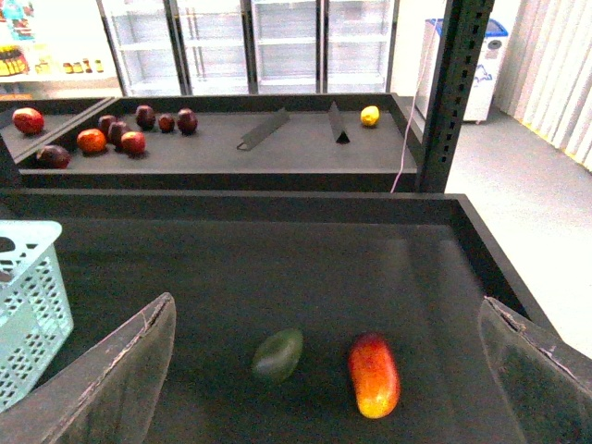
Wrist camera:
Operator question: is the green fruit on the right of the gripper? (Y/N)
N
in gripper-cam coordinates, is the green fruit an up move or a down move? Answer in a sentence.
Nudge it down.
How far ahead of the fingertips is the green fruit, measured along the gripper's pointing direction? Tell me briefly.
10.7 in more.
